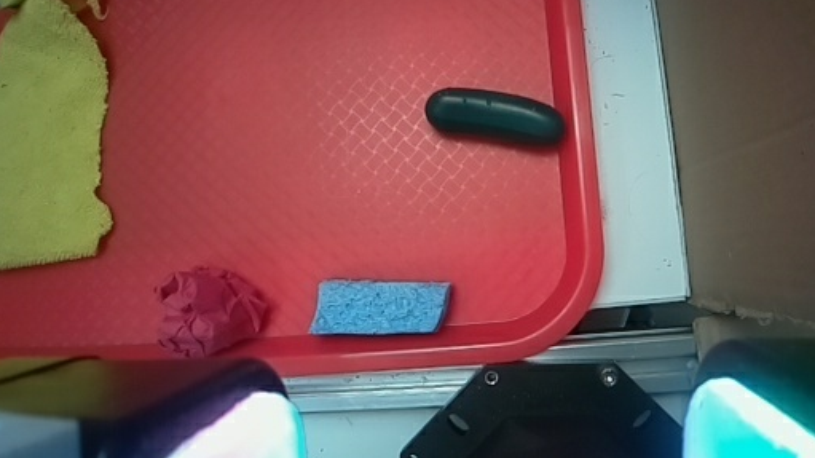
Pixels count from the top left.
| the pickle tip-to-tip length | 73 mm |
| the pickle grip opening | 27 mm |
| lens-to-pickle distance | 274 mm |
